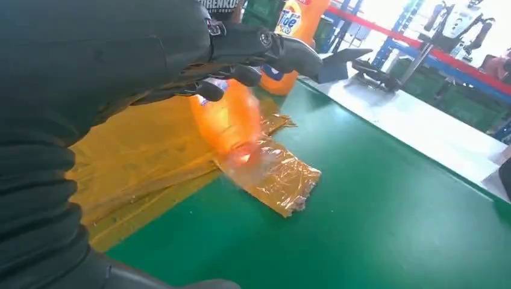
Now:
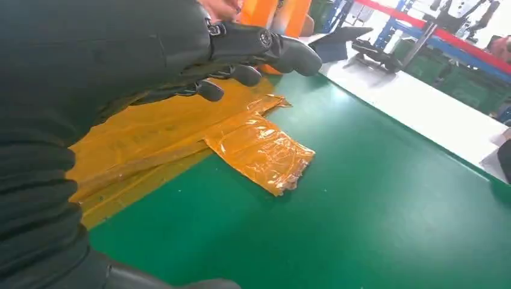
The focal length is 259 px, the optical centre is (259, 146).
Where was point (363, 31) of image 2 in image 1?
[362, 51]
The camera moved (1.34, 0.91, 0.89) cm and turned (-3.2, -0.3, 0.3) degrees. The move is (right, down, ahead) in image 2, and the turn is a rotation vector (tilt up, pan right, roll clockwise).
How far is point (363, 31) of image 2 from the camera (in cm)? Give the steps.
In image 1: (362, 51)
Lens distortion: small
Without the rotation = (362, 51) rotated by (3.2, 0.3, -0.3) degrees = (365, 33)
Parallax in x = 365 - 363 = 2 px, too small to triangulate
Depth by eye ≈ 83.1 cm
